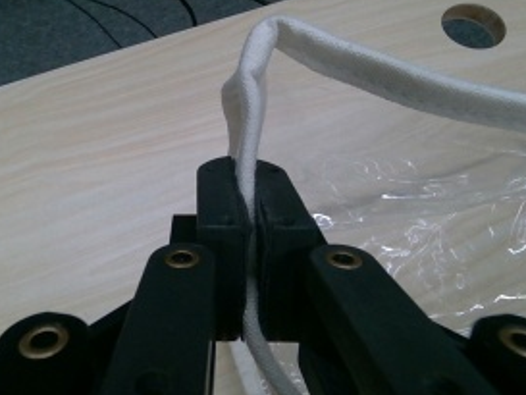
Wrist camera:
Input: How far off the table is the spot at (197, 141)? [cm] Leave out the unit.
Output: 0.0
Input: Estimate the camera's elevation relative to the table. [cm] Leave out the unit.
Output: 27.6
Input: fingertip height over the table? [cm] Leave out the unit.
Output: 16.9
